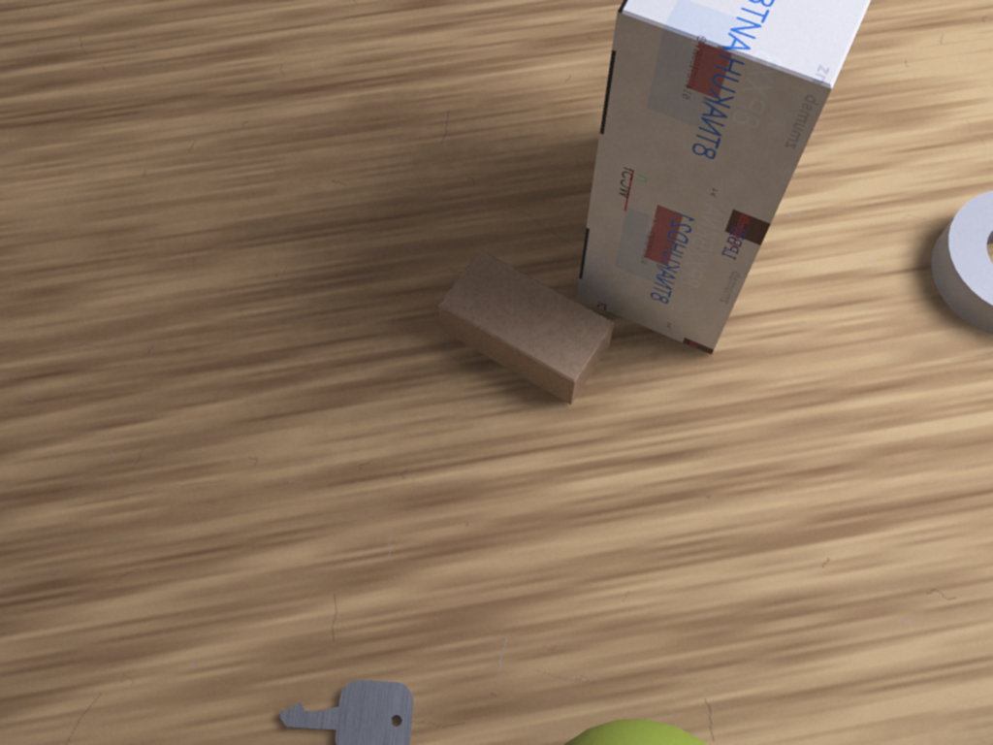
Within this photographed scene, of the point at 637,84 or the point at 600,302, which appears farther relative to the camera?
the point at 600,302

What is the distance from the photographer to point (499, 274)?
42.1 cm

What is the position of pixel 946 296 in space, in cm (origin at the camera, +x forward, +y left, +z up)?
(44.0, -19.8, 3.3)

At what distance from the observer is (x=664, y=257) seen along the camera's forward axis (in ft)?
1.26

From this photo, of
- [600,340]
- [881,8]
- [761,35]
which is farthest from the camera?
[881,8]

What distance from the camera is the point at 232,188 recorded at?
46.9cm

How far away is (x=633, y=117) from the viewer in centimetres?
32.2

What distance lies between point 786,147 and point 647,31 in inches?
2.19

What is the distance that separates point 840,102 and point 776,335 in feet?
0.44

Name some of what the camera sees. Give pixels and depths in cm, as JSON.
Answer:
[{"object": "key", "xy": [362, 714], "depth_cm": 37.0}]

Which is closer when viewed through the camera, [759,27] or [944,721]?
[759,27]

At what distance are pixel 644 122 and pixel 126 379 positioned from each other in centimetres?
24.6

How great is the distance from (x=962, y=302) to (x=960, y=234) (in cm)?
3.0

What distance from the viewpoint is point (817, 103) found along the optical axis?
282mm

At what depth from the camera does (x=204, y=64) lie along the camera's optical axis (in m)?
0.50

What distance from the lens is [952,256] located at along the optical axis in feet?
1.41

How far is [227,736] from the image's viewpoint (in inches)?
14.57

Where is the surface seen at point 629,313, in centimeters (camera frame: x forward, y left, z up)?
(43.3, -5.8, 2.5)
